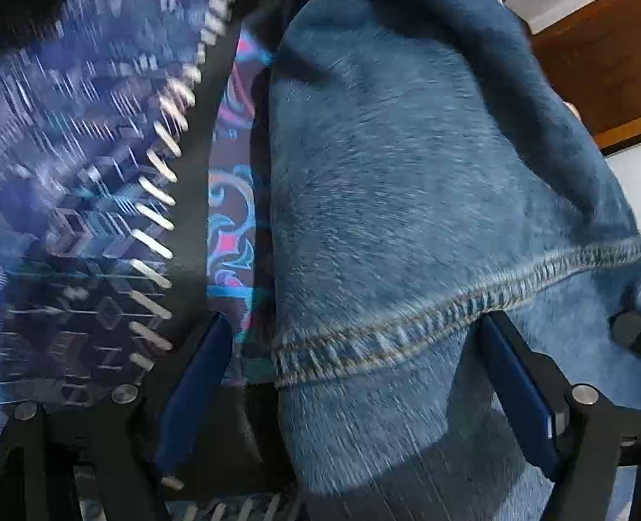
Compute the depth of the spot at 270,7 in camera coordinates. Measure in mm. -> 137 mm
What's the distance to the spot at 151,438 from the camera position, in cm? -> 7.0 cm
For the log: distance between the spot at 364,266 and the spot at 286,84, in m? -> 0.069 m
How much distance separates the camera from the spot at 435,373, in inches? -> 4.0 in
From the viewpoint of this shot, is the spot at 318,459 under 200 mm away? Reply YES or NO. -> YES
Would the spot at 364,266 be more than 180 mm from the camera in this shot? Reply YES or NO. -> NO
